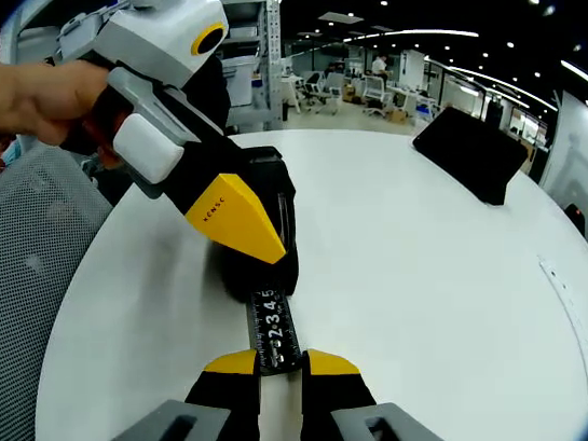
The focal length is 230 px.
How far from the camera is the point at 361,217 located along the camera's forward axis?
0.766 feet

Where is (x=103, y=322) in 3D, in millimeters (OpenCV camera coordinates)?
(-154, 80, 122)

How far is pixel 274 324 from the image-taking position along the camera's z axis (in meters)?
0.116

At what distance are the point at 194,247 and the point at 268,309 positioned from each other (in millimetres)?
110

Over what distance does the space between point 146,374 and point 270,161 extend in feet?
0.518

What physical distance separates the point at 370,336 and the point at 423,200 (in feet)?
0.698

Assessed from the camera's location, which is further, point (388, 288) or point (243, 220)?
point (388, 288)

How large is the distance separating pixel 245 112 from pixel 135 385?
0.946 meters

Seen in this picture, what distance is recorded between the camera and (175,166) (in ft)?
0.285

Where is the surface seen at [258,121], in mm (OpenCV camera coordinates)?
(-141, -409, 867)

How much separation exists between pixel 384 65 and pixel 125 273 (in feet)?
19.102

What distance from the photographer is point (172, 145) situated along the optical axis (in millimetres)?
82

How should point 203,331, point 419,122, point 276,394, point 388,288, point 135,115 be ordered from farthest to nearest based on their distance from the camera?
point 419,122
point 388,288
point 203,331
point 276,394
point 135,115

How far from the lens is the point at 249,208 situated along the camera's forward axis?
99 mm

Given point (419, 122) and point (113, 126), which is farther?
point (419, 122)

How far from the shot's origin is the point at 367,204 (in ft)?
0.834

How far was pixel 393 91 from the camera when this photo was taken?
351.7 cm

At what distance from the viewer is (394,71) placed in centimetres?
411.8

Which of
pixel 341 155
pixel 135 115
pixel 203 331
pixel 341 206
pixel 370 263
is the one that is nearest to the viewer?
pixel 135 115

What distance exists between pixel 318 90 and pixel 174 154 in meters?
4.502

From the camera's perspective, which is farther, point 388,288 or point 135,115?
point 388,288

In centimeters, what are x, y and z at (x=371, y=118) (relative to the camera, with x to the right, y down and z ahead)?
(140.8, -186.2, 367.3)

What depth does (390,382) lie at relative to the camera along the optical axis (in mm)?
106
